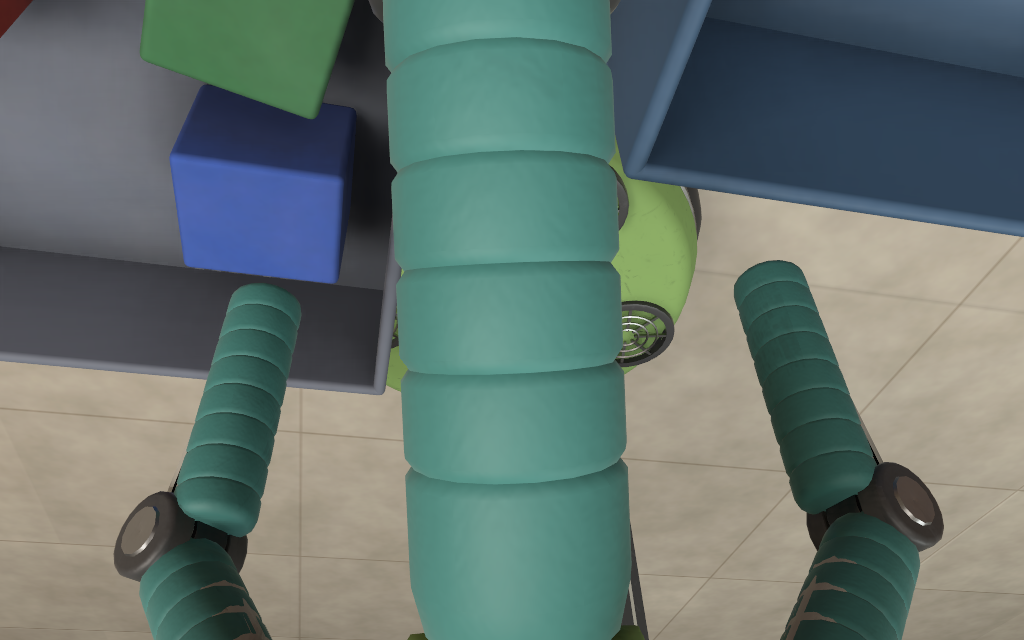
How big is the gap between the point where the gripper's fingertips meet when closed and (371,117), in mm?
110

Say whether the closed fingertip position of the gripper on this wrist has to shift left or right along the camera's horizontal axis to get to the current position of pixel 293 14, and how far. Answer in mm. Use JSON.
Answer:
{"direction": "left", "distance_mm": 49}

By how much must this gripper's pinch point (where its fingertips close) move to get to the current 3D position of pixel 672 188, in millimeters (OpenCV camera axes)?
(200, -139, 816)

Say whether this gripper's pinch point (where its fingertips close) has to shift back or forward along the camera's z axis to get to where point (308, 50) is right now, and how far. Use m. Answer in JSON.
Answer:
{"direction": "forward", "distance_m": 0.046}

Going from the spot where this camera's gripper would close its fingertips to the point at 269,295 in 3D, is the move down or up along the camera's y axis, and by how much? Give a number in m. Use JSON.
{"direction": "down", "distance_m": 0.020}

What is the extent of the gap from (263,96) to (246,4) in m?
0.023

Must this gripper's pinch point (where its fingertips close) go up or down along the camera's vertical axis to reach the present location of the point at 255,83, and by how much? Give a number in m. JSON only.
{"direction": "up", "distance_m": 0.032}

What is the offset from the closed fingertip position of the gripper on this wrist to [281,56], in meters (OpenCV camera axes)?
(-0.054, -0.037, 0.046)

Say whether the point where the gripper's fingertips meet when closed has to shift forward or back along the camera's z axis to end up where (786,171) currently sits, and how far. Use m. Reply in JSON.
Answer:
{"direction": "forward", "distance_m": 0.030}

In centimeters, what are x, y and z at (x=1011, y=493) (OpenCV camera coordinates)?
(129.4, 44.9, 196.5)

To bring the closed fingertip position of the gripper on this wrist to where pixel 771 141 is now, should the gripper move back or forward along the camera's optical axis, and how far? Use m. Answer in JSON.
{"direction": "forward", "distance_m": 0.038}

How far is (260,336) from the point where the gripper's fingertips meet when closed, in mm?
55

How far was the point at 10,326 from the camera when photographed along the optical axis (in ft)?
0.776

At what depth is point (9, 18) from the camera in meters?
0.173

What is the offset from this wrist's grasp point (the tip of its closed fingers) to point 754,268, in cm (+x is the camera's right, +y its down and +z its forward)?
(4.7, 1.5, 1.6)

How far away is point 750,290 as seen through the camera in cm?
14.6

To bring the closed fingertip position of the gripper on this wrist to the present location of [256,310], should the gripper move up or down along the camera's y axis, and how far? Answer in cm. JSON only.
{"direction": "down", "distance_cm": 2.3}

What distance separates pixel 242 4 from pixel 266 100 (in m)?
0.024

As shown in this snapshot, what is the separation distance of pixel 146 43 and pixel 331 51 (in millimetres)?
42

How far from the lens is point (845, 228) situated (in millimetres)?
1267
